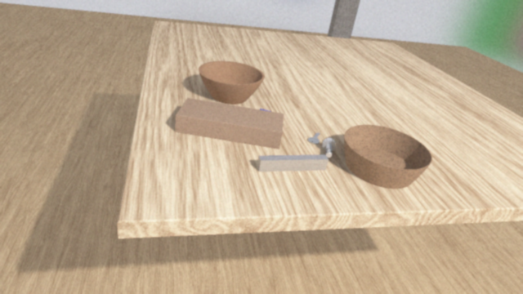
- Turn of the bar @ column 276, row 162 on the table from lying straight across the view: 14 degrees
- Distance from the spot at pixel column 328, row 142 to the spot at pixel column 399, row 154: 14 cm
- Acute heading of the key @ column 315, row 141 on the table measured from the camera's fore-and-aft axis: 10 degrees
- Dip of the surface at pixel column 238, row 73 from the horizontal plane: 61 degrees
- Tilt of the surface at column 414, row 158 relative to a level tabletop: 72 degrees
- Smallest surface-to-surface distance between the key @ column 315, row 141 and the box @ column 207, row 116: 5 cm
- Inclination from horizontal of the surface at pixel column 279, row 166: 90 degrees
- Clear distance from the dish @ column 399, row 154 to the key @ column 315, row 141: 5 cm
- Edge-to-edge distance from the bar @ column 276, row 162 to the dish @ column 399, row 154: 4 cm
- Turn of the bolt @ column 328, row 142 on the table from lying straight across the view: 80 degrees
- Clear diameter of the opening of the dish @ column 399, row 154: 14 cm
